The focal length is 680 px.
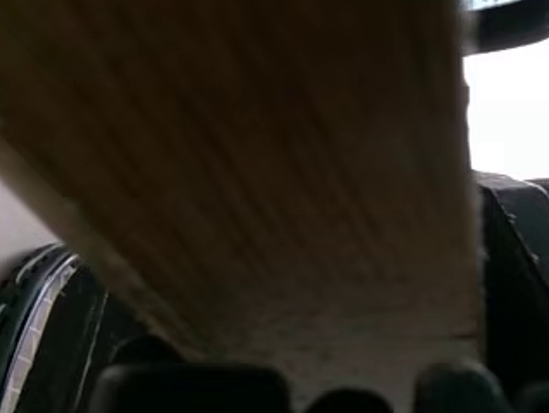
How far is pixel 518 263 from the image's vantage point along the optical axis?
7.4 centimetres

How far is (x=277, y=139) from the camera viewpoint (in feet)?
0.203

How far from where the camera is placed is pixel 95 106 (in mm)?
58

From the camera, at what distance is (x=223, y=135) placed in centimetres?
6.1

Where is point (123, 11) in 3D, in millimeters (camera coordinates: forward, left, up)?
(52, 12, 15)

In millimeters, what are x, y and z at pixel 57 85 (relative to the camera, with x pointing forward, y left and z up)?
(57, 18, 10)

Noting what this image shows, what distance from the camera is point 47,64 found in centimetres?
5.5

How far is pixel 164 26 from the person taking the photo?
53mm

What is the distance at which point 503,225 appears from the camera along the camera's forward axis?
78mm

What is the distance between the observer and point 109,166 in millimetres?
63

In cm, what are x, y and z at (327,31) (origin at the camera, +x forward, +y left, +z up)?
(5.4, -0.4, 1.4)

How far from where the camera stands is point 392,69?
0.057m
